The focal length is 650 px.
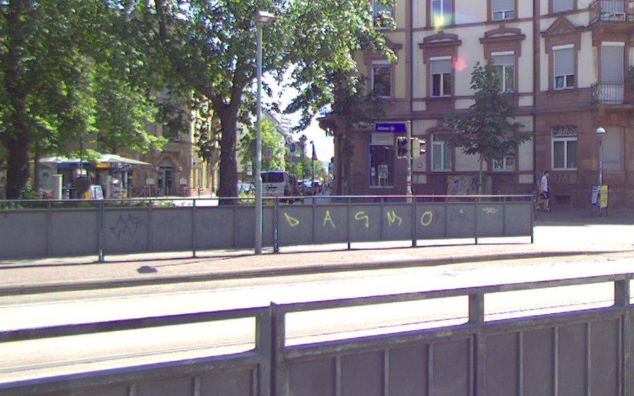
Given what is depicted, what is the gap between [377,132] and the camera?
1360 inches

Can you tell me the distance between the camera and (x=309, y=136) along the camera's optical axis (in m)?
30.2

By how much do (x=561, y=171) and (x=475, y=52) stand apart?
24.0ft

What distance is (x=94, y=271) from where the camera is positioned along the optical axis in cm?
947

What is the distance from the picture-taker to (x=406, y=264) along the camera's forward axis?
34.4 ft

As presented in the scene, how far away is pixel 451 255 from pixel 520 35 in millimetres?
22713

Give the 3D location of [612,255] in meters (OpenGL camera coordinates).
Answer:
(5.49, -1.04, -11.40)

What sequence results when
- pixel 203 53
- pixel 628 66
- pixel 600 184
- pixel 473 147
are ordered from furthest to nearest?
pixel 473 147 > pixel 628 66 > pixel 600 184 > pixel 203 53

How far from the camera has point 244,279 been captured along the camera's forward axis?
9634 millimetres

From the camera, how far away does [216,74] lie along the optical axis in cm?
2389

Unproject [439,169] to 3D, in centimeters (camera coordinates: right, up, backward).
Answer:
(640, 143, -3304)

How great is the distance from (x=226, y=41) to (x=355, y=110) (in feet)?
38.4

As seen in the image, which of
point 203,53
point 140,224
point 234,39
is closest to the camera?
point 140,224

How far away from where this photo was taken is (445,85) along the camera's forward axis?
37.9 m

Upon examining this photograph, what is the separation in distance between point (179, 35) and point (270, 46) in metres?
2.61

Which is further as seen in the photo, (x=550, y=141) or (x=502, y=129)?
(x=550, y=141)

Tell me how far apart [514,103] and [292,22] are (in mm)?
15028

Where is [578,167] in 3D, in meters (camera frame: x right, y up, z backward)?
(12.18, 1.34, -28.71)

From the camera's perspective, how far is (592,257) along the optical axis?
11131 mm

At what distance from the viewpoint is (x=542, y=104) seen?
2981 centimetres

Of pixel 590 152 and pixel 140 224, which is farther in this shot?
pixel 590 152

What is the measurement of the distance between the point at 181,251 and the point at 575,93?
22839mm

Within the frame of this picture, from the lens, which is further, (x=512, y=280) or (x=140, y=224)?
(x=140, y=224)
